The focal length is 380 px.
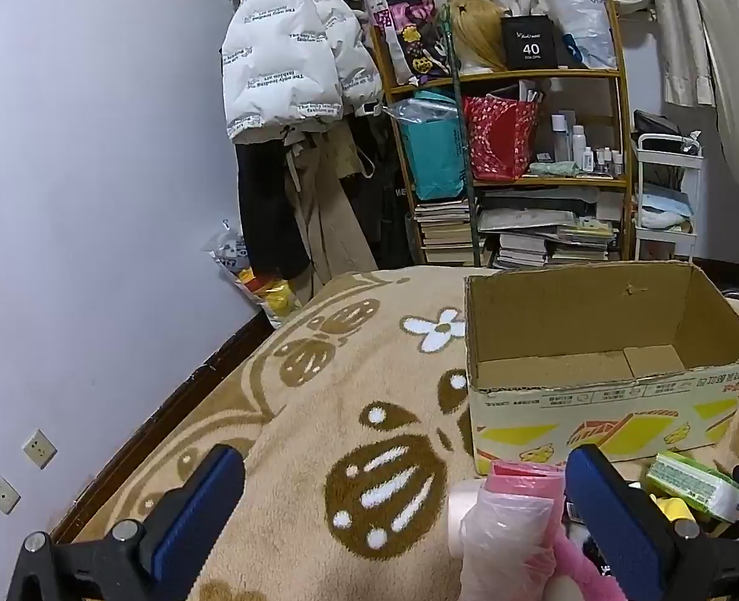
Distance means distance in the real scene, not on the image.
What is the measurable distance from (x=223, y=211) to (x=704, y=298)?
1309 millimetres

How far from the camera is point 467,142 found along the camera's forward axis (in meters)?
0.991

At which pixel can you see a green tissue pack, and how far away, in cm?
[698, 485], 15.7 cm

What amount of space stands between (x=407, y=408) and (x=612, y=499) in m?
0.308

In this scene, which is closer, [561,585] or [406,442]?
[561,585]

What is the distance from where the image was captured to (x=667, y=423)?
8.39 inches

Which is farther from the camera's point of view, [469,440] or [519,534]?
[469,440]

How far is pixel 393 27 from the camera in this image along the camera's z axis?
0.865m

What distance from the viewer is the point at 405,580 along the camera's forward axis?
226 millimetres

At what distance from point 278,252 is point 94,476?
938 millimetres

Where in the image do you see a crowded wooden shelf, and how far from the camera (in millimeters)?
(535, 139), 1010 millimeters

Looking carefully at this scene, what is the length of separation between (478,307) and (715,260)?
4.431ft

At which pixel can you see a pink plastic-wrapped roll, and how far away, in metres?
(504, 559), 0.163 metres

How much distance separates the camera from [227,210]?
1245 millimetres

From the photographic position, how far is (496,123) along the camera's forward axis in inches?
37.10

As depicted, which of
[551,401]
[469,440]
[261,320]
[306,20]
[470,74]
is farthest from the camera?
[261,320]

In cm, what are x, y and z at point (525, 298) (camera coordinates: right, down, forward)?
(14.7, -0.3, 33.8)

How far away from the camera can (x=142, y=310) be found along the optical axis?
40.32 inches

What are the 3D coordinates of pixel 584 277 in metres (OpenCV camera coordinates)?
(0.199, -0.026, 0.314)

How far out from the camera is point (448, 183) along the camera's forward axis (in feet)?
3.511
